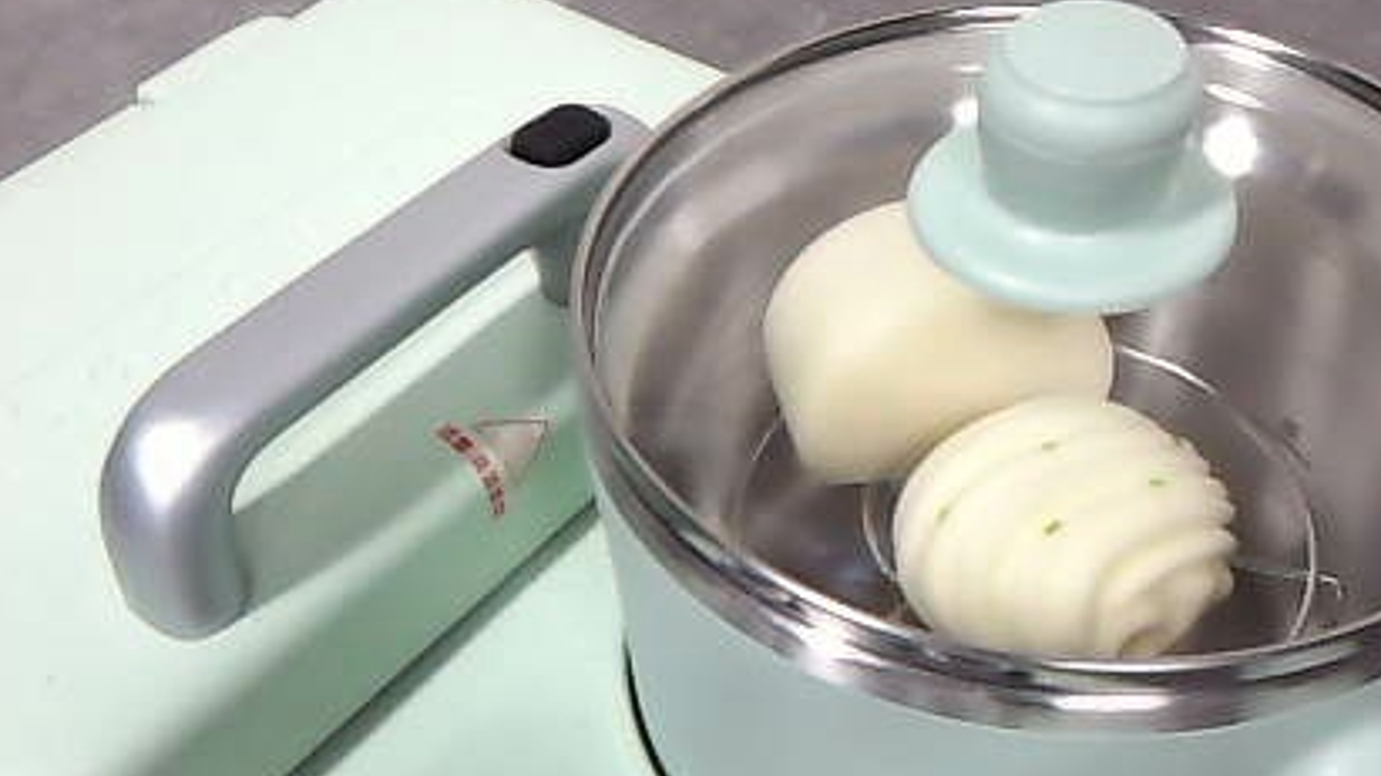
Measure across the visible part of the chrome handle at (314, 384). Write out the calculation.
True size ≈ 13.1 cm
Opposite edges: (118, 577), (595, 109)
Size in the image = √((595 − 118)² + (577 − 109)²) = 668 px
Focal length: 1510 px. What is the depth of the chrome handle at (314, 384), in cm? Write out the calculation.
Distance = focal length × true size / size in the image = 1510 × 13.1 / 668 = 29.6 cm
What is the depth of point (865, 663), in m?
0.205
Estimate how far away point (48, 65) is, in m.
0.559
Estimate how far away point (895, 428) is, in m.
0.278
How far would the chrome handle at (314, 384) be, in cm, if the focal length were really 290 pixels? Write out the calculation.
Distance = focal length × true size / size in the image = 290 × 13.1 / 668 = 5.7 cm
